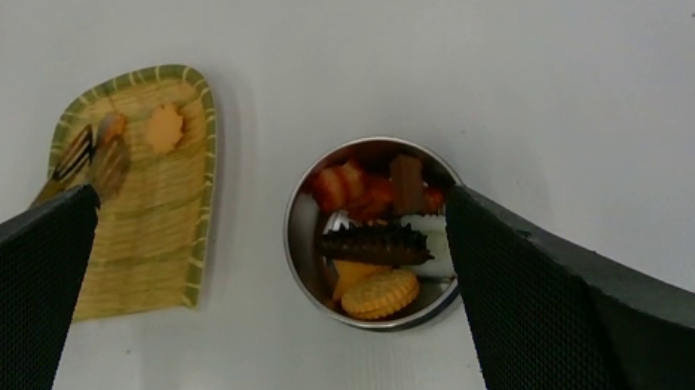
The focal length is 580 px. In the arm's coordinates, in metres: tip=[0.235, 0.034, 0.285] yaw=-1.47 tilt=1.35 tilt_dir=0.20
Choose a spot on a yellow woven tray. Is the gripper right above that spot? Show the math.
Yellow woven tray: at (147, 260)
Where the gripper would land: (422, 310)
Error right in the image ~ -0.213 m
Error up in the image ~ 0.051 m
Image right, in the arm's axes = (cos(yaw), sin(yaw)) = (cos(-1.47), sin(-1.47)) = (0.101, -0.995)
Image up, in the arm's axes = (-sin(yaw), cos(yaw)) = (0.995, 0.101)
Move = error right * image right + error up * image up = -0.213 * (0.101, -0.995) + 0.051 * (0.995, 0.101) = (0.029, 0.217) m
New position = tip + move = (0.235, 0.034) + (0.029, 0.217) = (0.264, 0.251) m
Distance to move = sqrt(0.029**2 + 0.217**2) = 0.219 m
Lined up (within 0.02 m)? 0.219 >= 0.02, so no
